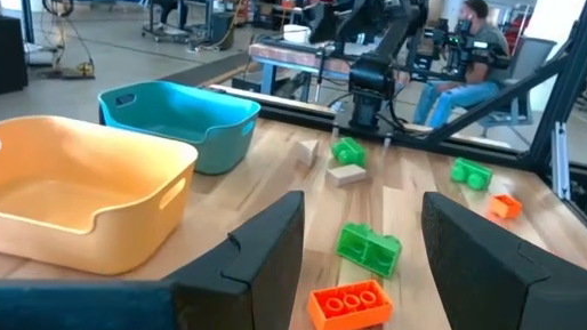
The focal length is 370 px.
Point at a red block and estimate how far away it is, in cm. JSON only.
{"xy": [351, 303], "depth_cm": 31.5}
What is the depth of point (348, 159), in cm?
61.2
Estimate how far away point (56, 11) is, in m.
3.70
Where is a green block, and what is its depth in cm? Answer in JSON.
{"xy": [368, 246], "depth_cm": 38.2}
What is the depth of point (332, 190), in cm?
53.3
